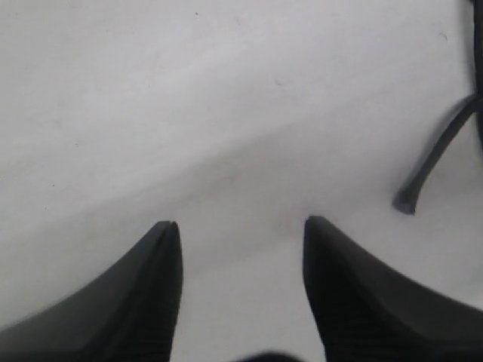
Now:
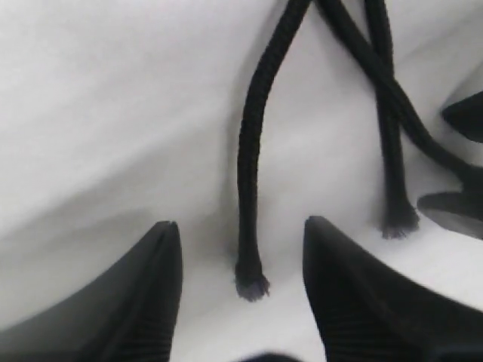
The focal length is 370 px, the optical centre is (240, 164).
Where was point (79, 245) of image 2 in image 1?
[368, 220]
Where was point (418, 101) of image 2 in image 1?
out of view
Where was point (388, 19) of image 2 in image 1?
out of view
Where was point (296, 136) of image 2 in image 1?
out of view
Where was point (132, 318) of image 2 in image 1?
on the gripper
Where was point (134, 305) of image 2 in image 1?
on the gripper
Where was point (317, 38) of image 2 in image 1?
out of view
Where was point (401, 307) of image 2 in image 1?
on the gripper
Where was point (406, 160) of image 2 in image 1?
out of view
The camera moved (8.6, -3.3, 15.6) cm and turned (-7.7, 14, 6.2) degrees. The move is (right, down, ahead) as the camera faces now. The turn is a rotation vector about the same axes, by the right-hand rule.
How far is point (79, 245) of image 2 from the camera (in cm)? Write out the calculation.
Same point in image 1: (368, 220)
Lens distortion: small
Corrected for the turn = (368, 220) rotated by (7.7, -14, -6.2) degrees = (275, 160)
Disparity in x = 275 - 79 = 196 px
Pixels from centre = 275 - 240 = 35 px
Depth = (focal length × move right - pixels from centre × move ahead) / disparity = (370 × 8.6 - 35 × 15.6) / 196 = (3182 - 546) / 196 = 2636 / 196 = 13.4 cm
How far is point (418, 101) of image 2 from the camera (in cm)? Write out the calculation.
Same point in image 1: out of view, so can't triangulate
Depth by eye ≈ 15.1 cm
